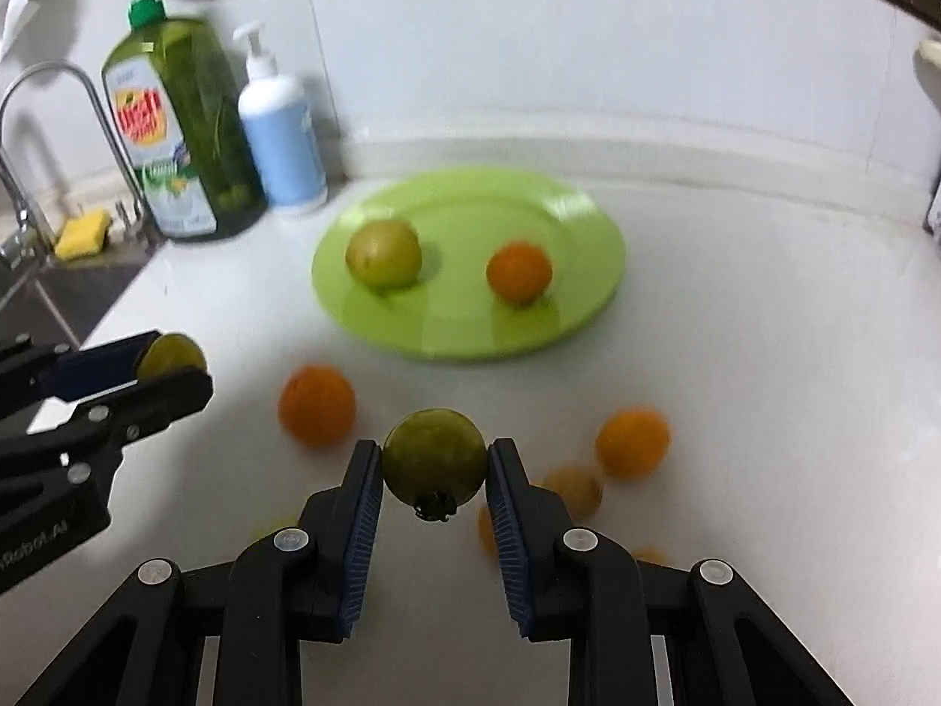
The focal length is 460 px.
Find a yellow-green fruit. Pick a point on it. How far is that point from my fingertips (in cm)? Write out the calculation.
Where the fingertips would meet: at (436, 455), depth ≈ 12.9 cm
Yellow-green fruit: at (383, 256), depth ≈ 28.4 cm
Forward = object depth − fingertip depth = 28.4 − 12.9 = 15.5 cm
Right of the fingertips ≈ -3.2 cm
Down from the fingertips ≈ -8.0 cm
Total distance = √(forward² + right² + down²) = √(15.5² + (-3.2)² + (-8.0)²) = 17.7 cm
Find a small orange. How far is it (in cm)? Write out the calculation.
Position in the image: (316, 409)
Edge pixels: (286, 384), (351, 428)
Apparent size = √((351 − 286)² + (428 − 384)²) = 78 px
Actual size ≈ 4.0 cm
Distance from the camera = focal length × actual size ÷ apparent size = 460 × 4.0 ÷ 78 = 23.6 cm
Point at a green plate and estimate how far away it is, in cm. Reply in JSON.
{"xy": [466, 212], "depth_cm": 37.2}
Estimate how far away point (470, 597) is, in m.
0.172
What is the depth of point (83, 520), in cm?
8.3
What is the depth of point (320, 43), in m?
0.372
